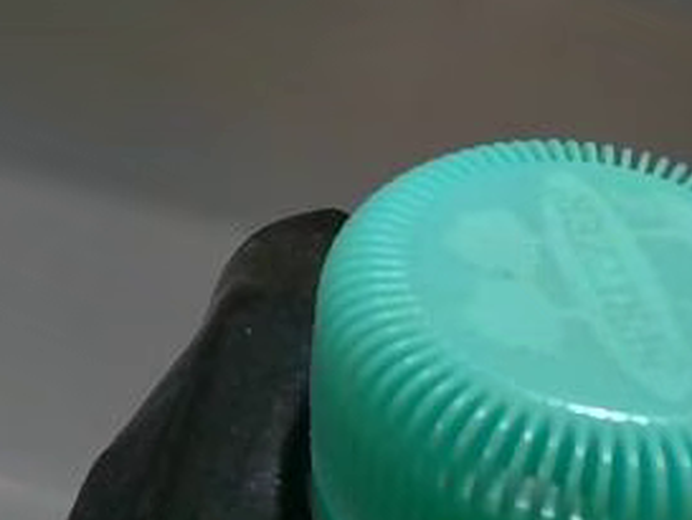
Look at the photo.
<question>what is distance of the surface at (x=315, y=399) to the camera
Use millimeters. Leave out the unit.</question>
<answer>63</answer>
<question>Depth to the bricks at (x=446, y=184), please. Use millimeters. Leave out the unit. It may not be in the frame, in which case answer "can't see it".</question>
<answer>can't see it</answer>
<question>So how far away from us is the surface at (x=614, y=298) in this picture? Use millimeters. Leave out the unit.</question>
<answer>61</answer>
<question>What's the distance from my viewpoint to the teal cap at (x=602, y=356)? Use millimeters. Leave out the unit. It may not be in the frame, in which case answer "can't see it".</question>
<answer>58</answer>
